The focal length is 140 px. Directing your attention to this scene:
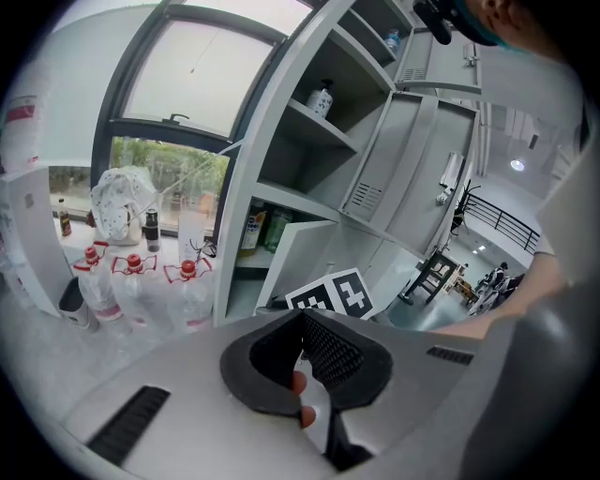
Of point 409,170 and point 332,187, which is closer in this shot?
point 409,170

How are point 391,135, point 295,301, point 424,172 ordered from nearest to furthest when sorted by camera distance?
1. point 295,301
2. point 424,172
3. point 391,135

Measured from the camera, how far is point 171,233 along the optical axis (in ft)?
2.586

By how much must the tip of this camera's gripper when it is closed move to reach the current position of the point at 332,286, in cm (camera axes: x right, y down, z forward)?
(2.6, -0.3, 3.6)

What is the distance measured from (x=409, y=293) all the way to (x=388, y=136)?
2099 mm

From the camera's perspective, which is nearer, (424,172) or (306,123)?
(424,172)

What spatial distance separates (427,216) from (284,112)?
432 millimetres

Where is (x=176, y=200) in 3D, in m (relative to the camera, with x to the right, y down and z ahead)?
(-0.826, -0.263, 0.748)

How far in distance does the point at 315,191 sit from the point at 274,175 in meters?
0.248

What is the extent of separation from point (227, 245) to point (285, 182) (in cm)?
50.1

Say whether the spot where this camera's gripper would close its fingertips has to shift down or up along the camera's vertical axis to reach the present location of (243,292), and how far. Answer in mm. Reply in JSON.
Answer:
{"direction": "down", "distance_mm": 171}

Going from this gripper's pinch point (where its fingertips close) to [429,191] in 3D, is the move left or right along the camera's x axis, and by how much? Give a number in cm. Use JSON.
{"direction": "right", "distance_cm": 29.0}

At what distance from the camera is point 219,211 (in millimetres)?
864

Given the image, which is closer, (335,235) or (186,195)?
(335,235)

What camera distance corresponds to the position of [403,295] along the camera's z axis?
155.9cm

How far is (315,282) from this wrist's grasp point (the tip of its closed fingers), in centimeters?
4.4

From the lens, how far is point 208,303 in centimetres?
54.3

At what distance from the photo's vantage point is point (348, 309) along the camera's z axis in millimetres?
138

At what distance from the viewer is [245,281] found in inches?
23.79

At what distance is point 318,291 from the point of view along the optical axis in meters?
0.149

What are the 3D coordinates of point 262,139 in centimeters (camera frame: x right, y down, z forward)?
(-7.2, -18.6, 22.5)

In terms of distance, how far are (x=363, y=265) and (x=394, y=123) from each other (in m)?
0.570

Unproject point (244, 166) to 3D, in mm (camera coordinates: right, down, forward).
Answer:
(-111, -144, 250)

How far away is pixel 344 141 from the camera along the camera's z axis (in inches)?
13.78

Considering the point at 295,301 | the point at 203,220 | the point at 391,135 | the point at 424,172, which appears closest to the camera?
the point at 295,301

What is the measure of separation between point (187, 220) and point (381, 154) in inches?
33.40

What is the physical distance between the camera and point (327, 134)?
34.9cm
